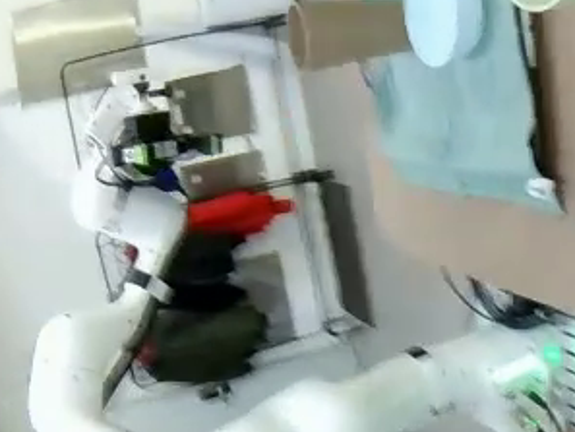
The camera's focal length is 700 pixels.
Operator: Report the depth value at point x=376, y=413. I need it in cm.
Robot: About 94.9 centimetres.
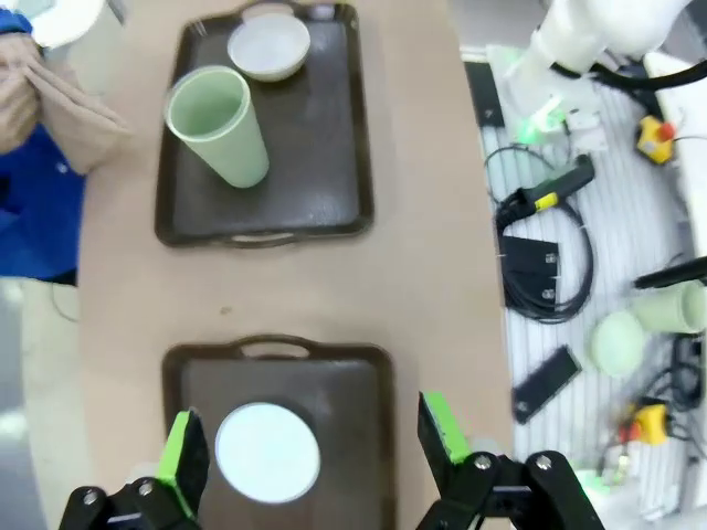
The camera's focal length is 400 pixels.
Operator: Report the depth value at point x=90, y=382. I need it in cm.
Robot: About 47.8 centimetres.
